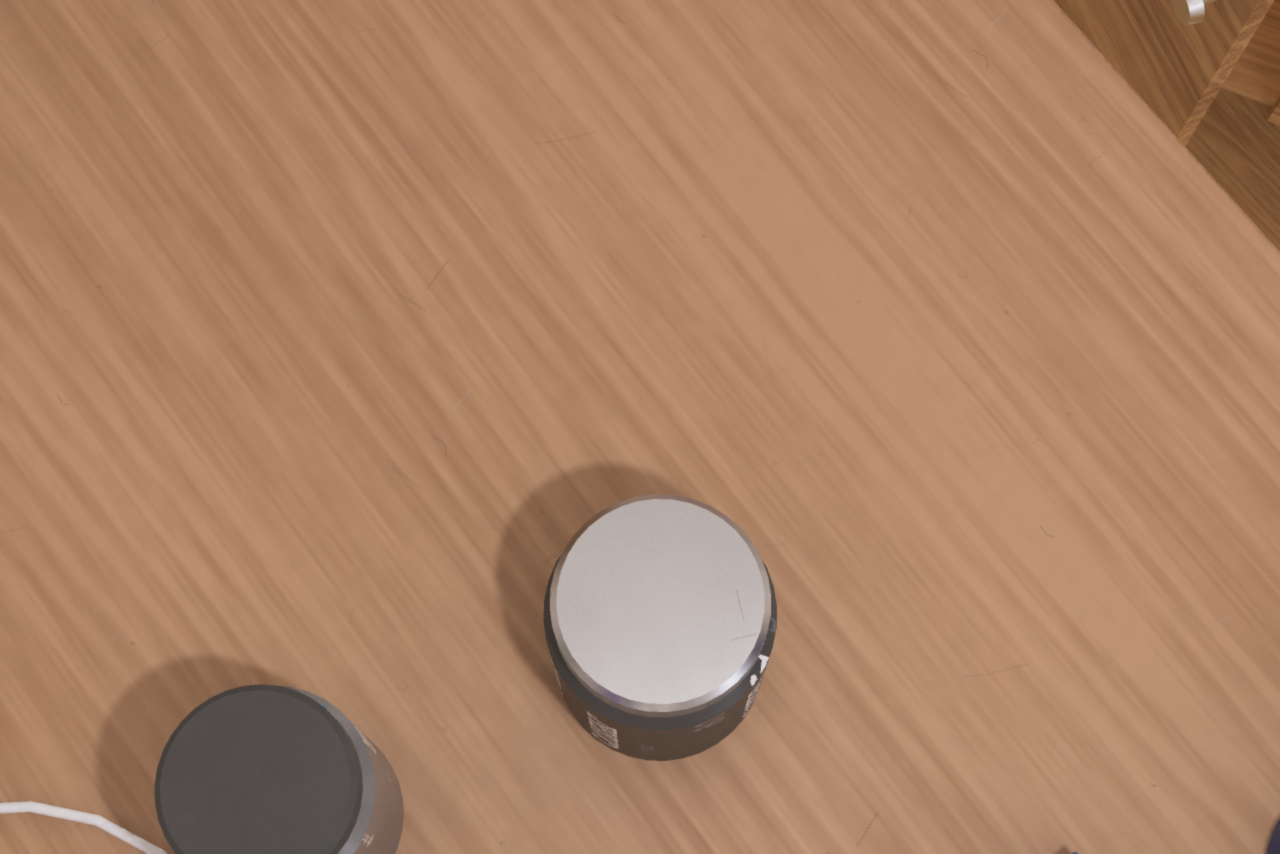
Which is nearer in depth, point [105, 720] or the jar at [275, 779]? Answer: The jar at [275, 779]
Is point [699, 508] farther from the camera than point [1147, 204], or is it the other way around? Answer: Point [1147, 204]
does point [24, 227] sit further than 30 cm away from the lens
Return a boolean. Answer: True
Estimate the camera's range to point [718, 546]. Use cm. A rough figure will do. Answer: Approximately 60 cm
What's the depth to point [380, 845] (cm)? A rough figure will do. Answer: Approximately 63 cm
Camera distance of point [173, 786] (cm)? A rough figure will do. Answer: Approximately 58 cm
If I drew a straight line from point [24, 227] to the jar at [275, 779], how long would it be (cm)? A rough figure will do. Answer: Approximately 26 cm
